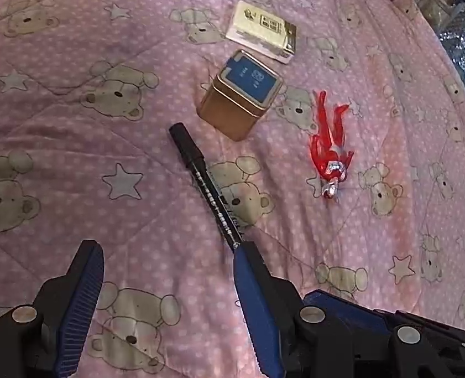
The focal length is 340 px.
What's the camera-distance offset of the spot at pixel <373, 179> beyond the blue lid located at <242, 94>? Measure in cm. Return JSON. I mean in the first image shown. {"answer_cm": 9.4}
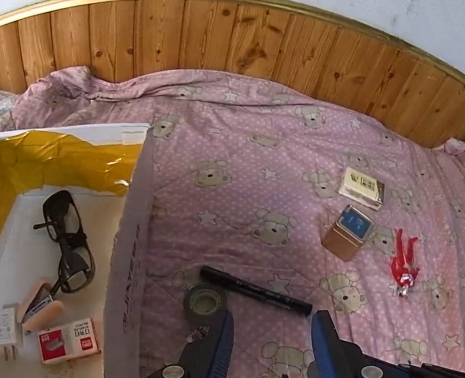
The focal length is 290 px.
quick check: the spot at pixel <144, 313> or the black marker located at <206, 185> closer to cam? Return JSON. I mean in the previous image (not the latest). {"answer": "spot at pixel <144, 313>"}
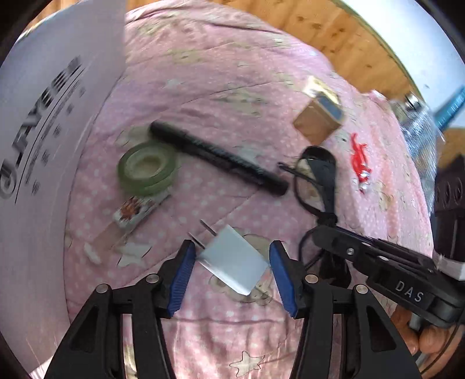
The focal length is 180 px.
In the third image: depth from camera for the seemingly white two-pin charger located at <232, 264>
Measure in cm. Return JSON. {"answer_cm": 11.1}
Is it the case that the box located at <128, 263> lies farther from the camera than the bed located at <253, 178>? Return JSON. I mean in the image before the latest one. {"answer": false}
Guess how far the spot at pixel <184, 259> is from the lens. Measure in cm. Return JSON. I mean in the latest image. {"answer_cm": 9.6}
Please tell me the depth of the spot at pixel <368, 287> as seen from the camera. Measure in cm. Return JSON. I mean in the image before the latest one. {"answer_cm": 33.3}
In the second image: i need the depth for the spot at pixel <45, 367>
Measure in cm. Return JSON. {"answer_cm": 21.8}
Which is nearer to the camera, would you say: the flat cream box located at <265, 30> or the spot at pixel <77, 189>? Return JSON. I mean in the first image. {"answer": "spot at pixel <77, 189>"}
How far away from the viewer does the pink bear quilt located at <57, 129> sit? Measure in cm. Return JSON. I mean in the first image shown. {"answer_cm": 22.6}
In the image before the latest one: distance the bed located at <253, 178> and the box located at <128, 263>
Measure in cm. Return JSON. {"answer_cm": 25.3}
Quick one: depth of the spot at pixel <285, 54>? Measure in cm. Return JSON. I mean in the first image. {"answer_cm": 34.3}
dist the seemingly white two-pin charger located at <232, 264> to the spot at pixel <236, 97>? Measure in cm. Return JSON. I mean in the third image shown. {"answer_cm": 18.5}
